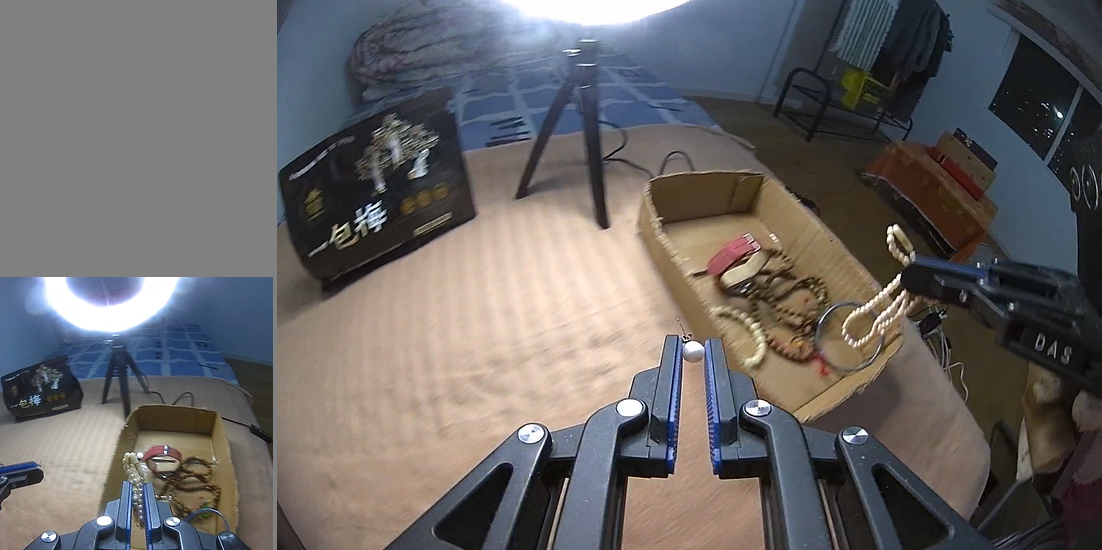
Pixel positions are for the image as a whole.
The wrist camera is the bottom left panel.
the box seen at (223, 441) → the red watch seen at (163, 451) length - 0.109 meters
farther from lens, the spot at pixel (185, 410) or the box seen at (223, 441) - the spot at pixel (185, 410)
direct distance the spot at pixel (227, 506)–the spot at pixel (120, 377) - 0.322 meters
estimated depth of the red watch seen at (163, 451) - 0.261 meters
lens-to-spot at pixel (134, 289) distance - 0.264 meters
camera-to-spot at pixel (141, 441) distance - 0.354 meters
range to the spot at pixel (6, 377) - 0.413 meters
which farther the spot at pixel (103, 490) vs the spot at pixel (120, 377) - the spot at pixel (120, 377)
